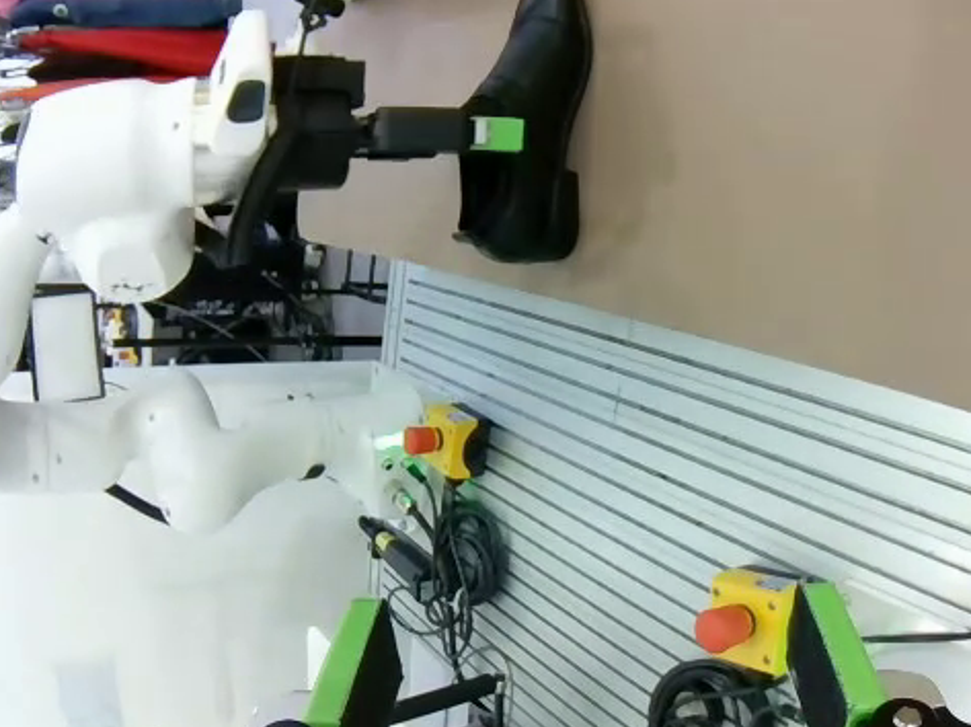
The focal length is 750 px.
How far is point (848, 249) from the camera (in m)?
0.446
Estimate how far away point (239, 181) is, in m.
0.436
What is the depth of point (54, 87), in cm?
146.7
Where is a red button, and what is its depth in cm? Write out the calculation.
Position in the image: (725, 627)
Edges: (695, 635), (751, 621)
Size in the image = sqrt((751 - 695)**2 + (635 - 621)**2) = 58 px
Physical size ~ 4.8 cm
Distance from the camera = focal length * physical size / size in the image = 750 * 4.8 / 58 = 62.1 cm
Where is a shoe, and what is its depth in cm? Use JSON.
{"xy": [520, 216], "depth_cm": 58.0}
